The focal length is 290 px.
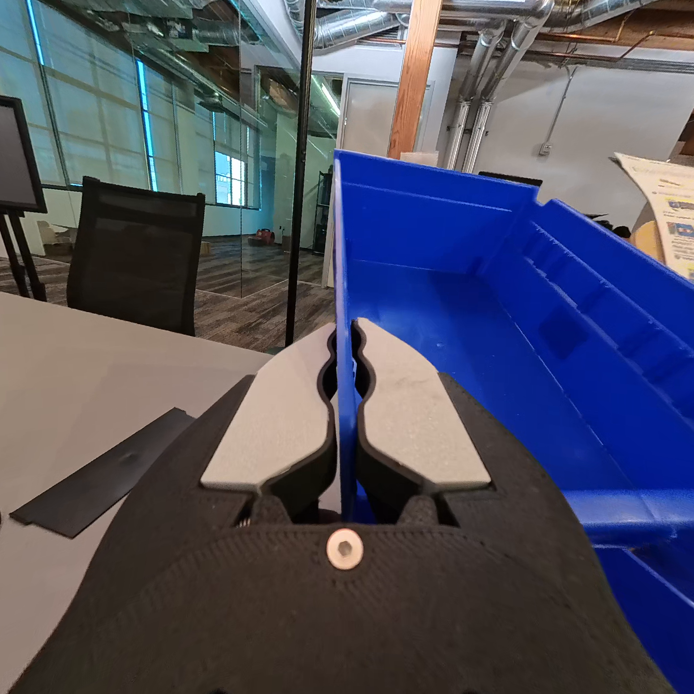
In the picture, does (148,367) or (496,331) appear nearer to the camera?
(496,331)

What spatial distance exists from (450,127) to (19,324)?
458.8 cm

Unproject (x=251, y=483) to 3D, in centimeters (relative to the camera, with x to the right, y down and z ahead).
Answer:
(-2.1, 2.9, 6.3)

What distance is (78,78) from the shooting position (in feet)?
12.855

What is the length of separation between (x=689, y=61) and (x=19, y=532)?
558.0 cm

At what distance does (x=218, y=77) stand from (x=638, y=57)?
528.7 centimetres

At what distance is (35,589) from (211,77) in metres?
6.279

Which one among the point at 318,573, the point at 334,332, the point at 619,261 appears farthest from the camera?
the point at 619,261

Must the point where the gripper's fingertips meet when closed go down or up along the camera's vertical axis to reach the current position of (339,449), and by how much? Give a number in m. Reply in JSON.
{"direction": "down", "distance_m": 0.040}

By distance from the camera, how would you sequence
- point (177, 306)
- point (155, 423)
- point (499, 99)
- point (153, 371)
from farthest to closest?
1. point (499, 99)
2. point (177, 306)
3. point (153, 371)
4. point (155, 423)

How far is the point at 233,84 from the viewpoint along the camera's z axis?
446.3 centimetres

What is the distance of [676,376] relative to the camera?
0.167 m

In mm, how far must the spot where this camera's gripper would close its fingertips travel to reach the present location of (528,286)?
226

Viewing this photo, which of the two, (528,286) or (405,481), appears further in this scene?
(528,286)

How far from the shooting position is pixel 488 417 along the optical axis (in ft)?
0.256

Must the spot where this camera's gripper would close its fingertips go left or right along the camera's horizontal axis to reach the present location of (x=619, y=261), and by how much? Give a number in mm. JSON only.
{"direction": "right", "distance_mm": 192}

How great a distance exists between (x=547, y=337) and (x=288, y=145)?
5430 millimetres

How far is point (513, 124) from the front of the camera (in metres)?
3.595

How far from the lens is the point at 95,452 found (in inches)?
14.29

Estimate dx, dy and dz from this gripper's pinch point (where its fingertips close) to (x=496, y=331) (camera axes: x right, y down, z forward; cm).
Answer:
(14.1, -0.4, 13.2)

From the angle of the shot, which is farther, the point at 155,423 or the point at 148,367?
the point at 148,367

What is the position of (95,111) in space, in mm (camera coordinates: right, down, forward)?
(-3628, -3398, 4201)

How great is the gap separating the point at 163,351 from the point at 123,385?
133mm

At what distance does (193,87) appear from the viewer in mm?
4945

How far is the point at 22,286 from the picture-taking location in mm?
1240

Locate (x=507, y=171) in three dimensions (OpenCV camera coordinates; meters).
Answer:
(2.075, -2.267, 3.768)

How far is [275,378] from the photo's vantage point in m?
0.091
